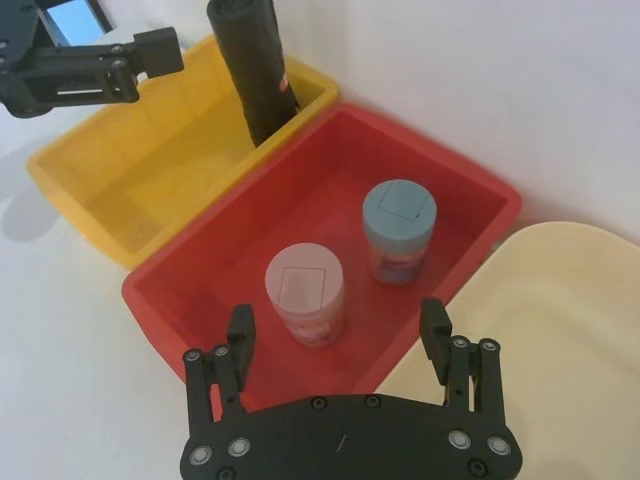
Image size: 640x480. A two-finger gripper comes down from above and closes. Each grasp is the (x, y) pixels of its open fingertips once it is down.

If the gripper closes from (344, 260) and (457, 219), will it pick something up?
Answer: Yes

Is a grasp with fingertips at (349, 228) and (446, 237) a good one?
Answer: Yes

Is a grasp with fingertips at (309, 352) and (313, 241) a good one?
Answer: Yes

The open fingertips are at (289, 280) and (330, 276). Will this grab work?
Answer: No

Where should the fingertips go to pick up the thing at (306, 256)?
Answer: [[265, 316], [357, 272]]

